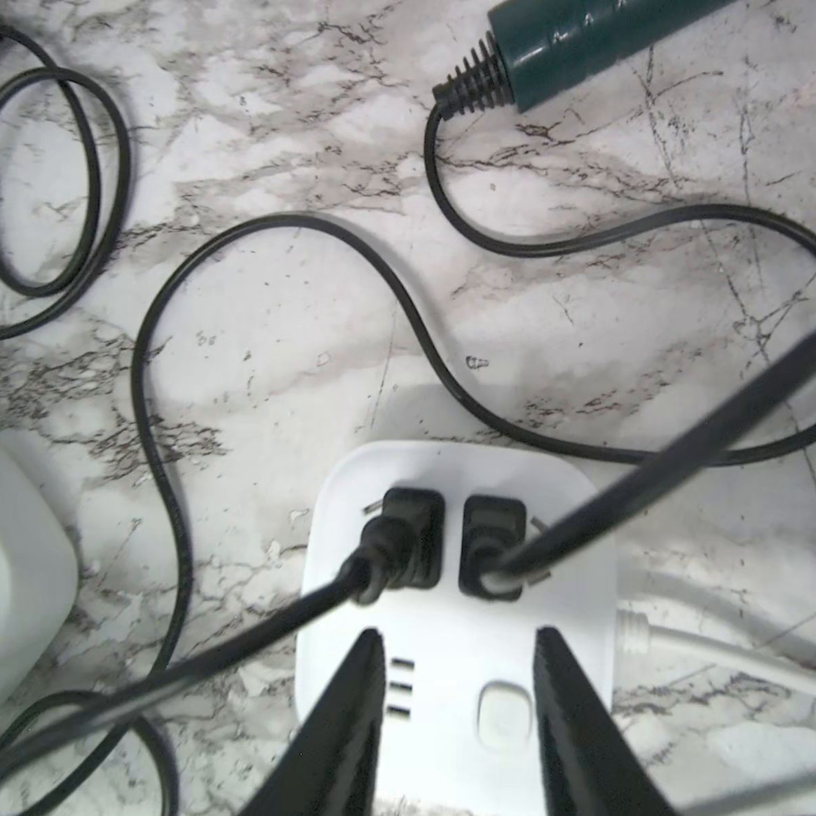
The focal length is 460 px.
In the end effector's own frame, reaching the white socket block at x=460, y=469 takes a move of 1 millimeter left, 4 millimeters up and 58 millimeters forward.
